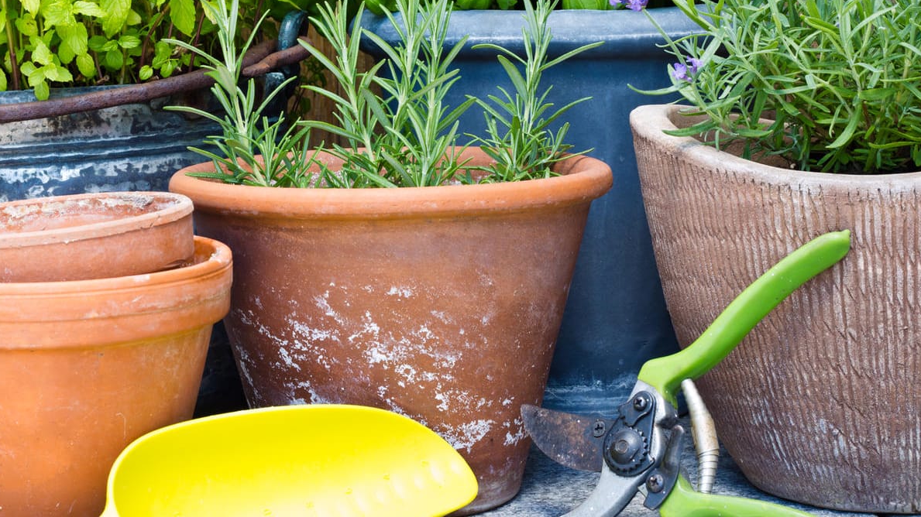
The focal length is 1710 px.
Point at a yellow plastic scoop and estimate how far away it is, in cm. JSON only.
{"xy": [290, 467], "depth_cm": 73.4}
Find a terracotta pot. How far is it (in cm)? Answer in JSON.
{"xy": [904, 310], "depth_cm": 71.9}
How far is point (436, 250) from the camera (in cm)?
74.8
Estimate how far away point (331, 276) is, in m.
0.75
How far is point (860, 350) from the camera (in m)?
0.73
